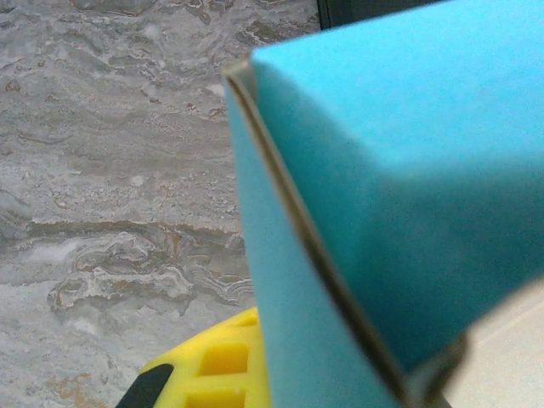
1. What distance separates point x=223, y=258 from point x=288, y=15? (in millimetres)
The distance of point x=223, y=258 from point x=288, y=15 is about 266 millimetres.
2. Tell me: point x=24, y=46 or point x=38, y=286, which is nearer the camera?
Of point x=24, y=46 and point x=38, y=286, the camera is closer to point x=38, y=286.
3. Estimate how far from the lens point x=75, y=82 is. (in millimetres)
Looking through the camera, point x=75, y=82 is about 317 millimetres away.
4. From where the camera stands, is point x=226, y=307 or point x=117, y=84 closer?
Of point x=226, y=307 and point x=117, y=84, the lower depth value goes to point x=226, y=307.
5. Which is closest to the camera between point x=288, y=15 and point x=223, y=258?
Comparing point x=288, y=15 with point x=223, y=258, the nearer to the camera is point x=223, y=258.
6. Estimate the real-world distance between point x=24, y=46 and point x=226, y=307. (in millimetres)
Point x=226, y=307 lies at a distance from point x=24, y=46 of about 334 millimetres.
